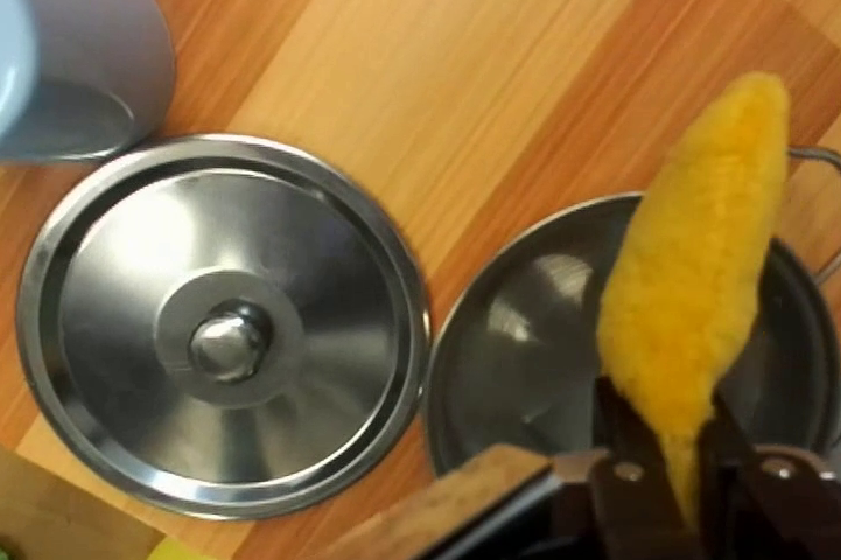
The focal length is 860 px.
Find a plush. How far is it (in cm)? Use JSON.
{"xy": [695, 260], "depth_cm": 14.5}
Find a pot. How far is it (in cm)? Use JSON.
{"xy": [520, 354], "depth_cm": 22.3}
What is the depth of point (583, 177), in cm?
21.4
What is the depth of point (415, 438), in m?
0.229
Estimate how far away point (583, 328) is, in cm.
22.3
